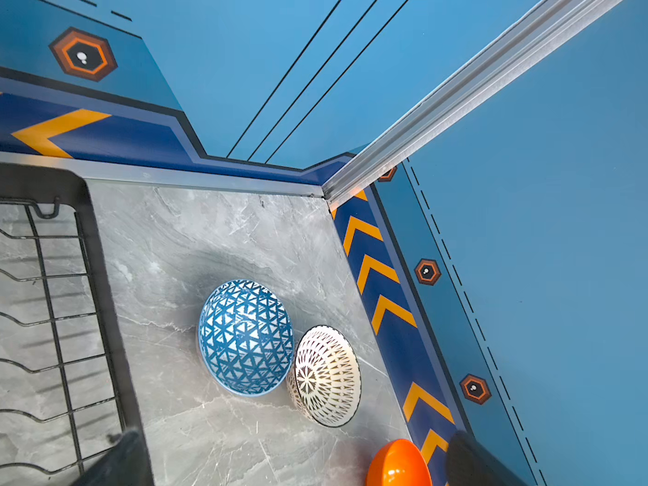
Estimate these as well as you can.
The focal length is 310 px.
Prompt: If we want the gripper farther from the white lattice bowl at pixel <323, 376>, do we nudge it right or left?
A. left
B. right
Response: A

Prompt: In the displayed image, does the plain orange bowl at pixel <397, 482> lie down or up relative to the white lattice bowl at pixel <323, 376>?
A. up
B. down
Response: B

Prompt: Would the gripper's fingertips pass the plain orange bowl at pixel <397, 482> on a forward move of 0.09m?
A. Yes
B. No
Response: B

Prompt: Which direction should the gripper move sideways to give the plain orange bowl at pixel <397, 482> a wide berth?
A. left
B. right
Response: A

